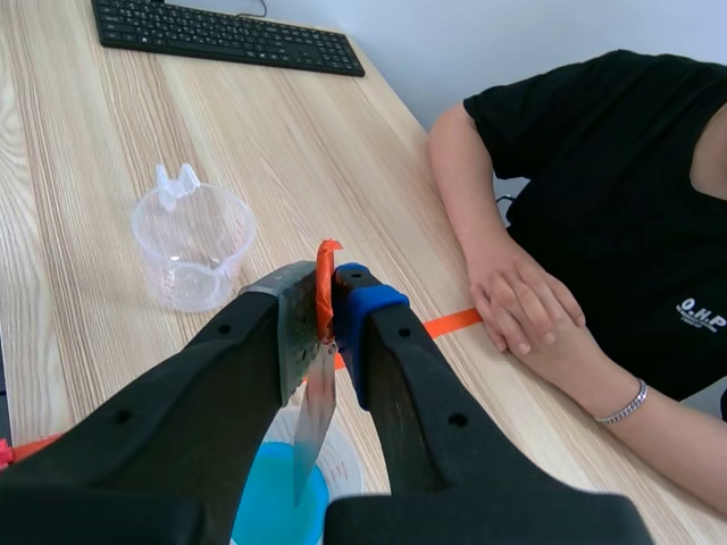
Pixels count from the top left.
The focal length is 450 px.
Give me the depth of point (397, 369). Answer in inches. About 3.2 inches
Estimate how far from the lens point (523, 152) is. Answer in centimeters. About 63.3 centimeters
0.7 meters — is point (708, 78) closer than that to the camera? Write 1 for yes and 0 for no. 1
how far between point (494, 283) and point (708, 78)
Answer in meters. About 0.342 meters
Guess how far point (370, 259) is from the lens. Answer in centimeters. About 52.4 centimeters
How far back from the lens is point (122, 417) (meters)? About 0.064 meters
